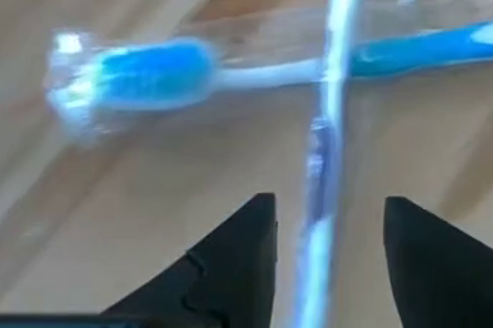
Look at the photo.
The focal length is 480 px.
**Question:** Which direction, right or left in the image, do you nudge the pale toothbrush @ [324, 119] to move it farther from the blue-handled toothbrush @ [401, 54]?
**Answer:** left

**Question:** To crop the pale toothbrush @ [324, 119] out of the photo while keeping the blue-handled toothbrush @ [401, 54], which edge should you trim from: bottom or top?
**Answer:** bottom

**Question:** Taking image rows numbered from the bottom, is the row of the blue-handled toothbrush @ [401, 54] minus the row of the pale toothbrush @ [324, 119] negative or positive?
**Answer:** positive

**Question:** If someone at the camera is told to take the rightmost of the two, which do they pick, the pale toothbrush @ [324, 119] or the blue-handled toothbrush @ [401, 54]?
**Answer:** the blue-handled toothbrush

